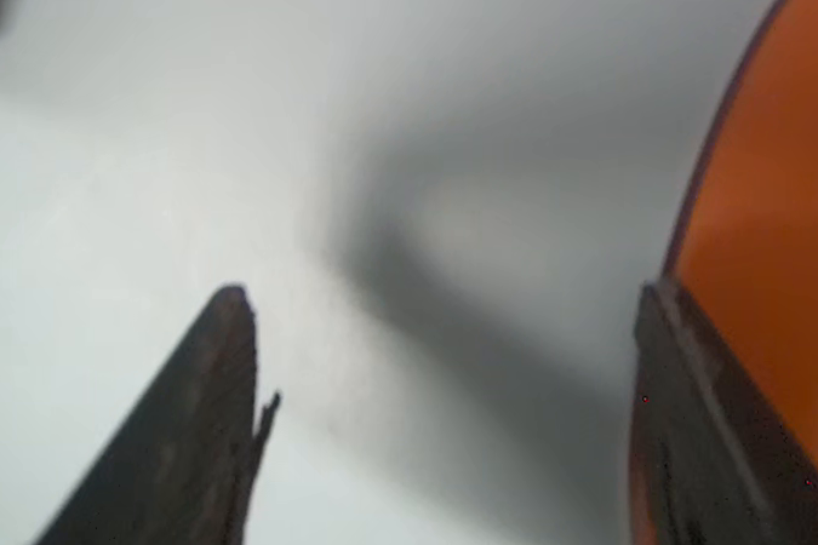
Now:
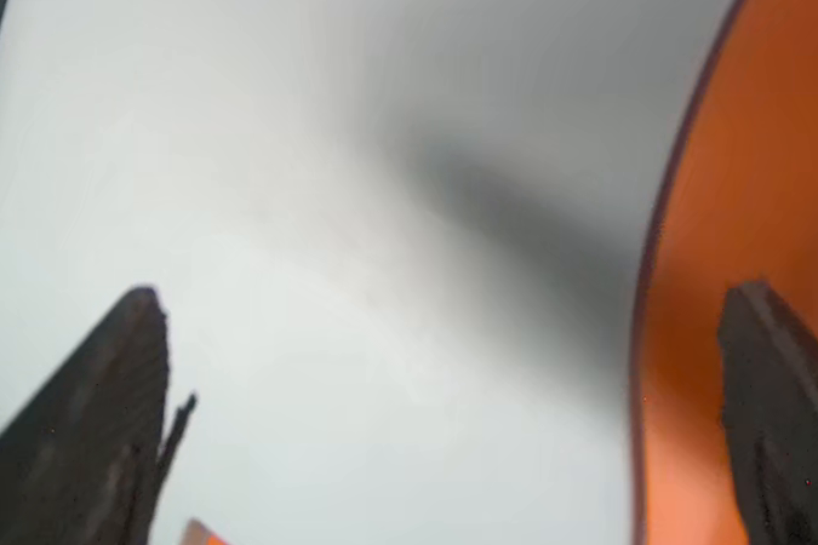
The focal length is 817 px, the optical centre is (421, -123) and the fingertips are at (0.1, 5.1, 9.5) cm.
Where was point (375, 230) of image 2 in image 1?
[334, 340]
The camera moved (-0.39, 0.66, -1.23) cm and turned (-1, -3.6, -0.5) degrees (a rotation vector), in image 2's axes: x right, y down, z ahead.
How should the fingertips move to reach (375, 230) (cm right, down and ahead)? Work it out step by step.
In image 1: (334, 340)
Lens distortion: small
Corrected for the turn = (334, 340) rotated by (1, 3.6, 0.5) degrees = (382, 319)
Disparity in y = 319 − 230 = 89 px
Pixels from centre = 319 − (-123) = 442 px
Depth = (focal length × move down − pixels from centre × move ahead) / disparity = (817 × 0.66 − 442 × (-1.23)) / 89 = (539.22 − (-543.66)) / 89 = 1082.88 / 89 = 12.2 cm
Right of the camera ≈ -0.7 cm
Down from the camera ≈ 4.9 cm
Offset = (right, down, depth) − fingertips = (-0.7, 4.9, 12.2) − (0.1, 5.1, 9.5) = (-0.8, -0.2, 2.7) cm
Between the fingers? no
